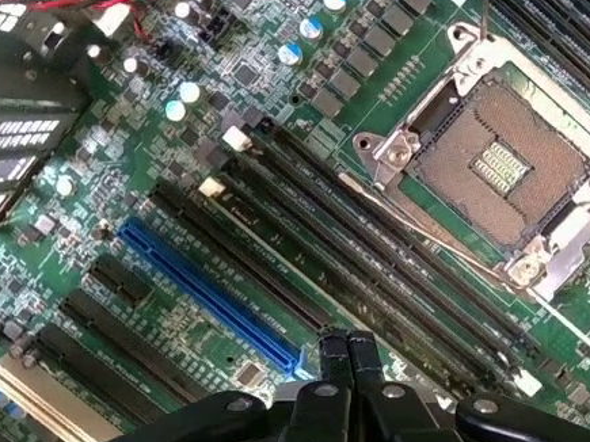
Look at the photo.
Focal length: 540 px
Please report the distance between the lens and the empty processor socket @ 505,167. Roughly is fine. 21 centimetres
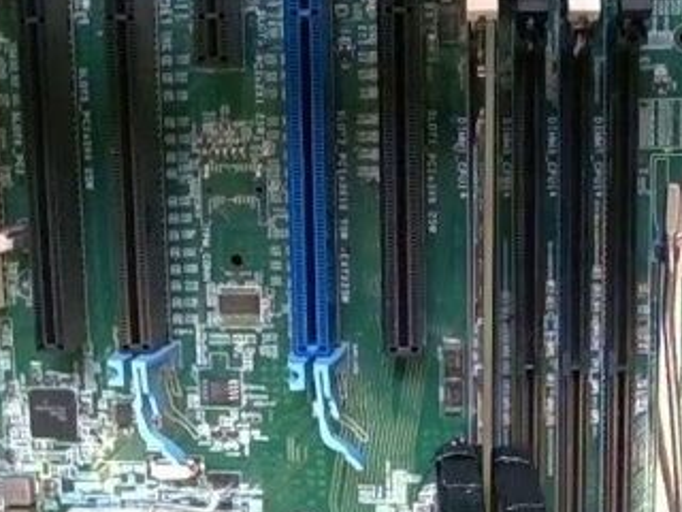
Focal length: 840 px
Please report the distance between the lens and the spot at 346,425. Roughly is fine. 20 centimetres
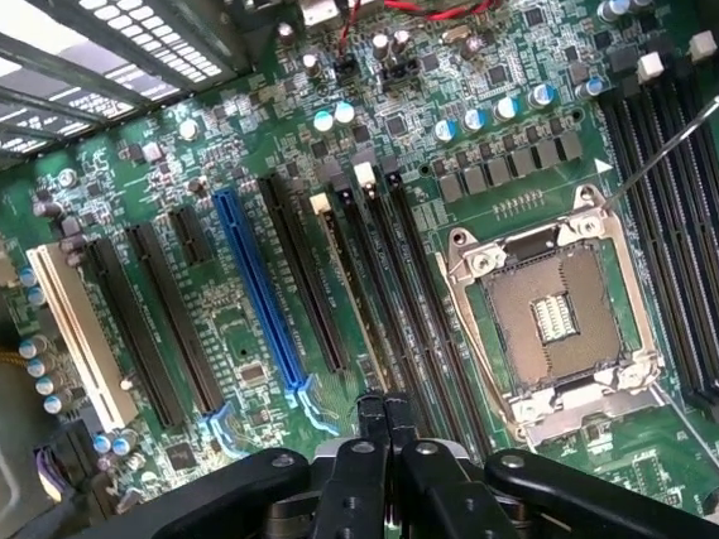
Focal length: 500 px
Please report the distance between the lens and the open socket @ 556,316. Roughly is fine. 22 centimetres
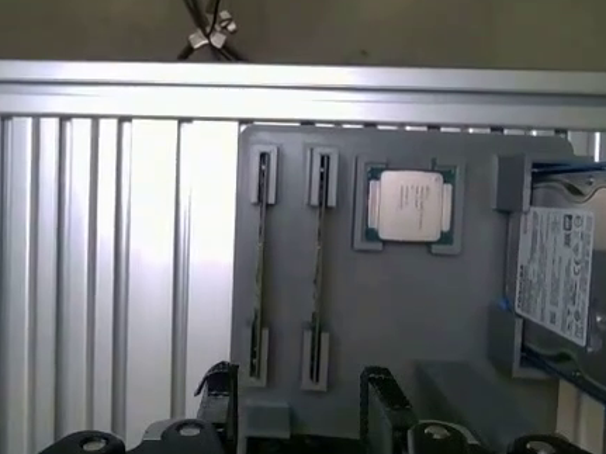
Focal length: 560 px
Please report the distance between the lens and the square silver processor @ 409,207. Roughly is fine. 34 centimetres
